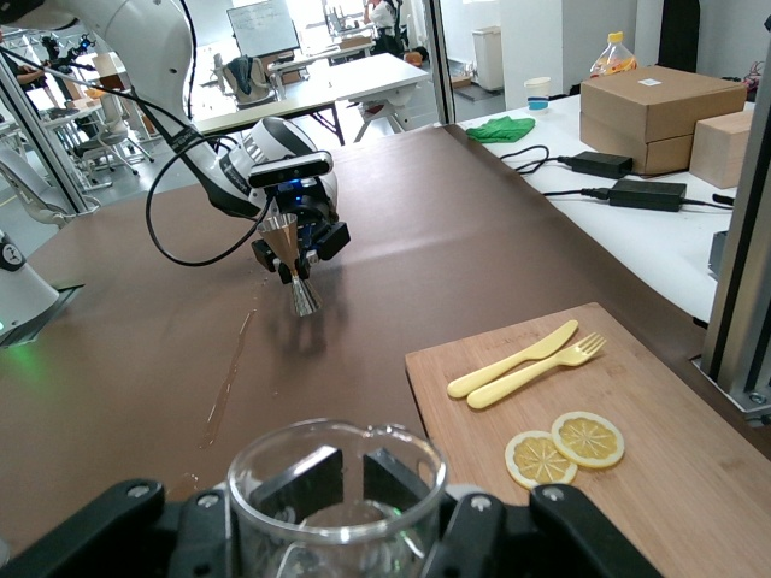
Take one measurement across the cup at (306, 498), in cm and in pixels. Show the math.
True size ~ 4.7 cm
Edges: (230, 498), (440, 498)
Size in the image = 440 - 230 = 210 px
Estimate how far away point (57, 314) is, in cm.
85.4
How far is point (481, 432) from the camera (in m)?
0.426
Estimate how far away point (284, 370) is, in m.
0.590
